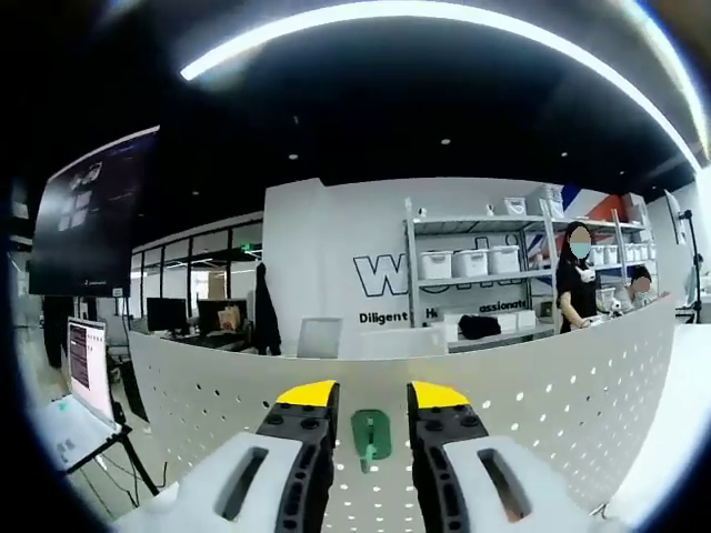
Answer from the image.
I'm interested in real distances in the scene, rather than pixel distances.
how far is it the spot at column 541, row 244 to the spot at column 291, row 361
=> Around 298.4 cm.
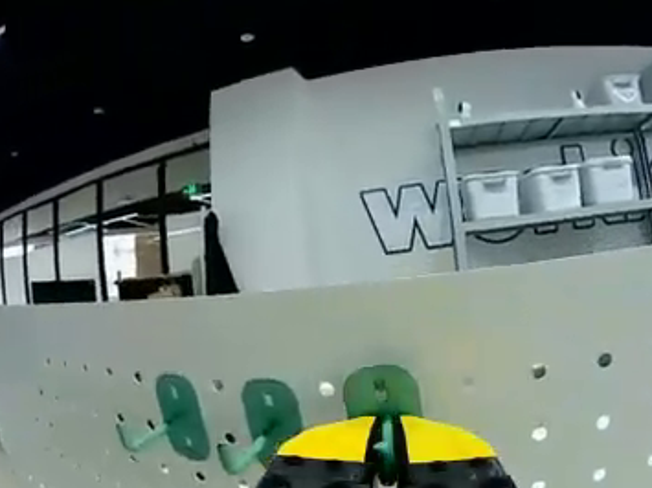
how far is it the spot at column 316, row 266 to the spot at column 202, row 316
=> Around 251.3 cm.
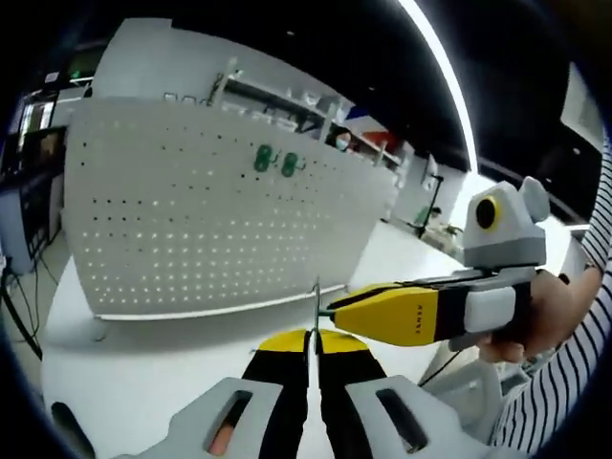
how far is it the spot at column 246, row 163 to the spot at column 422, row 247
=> Around 171.5 cm.
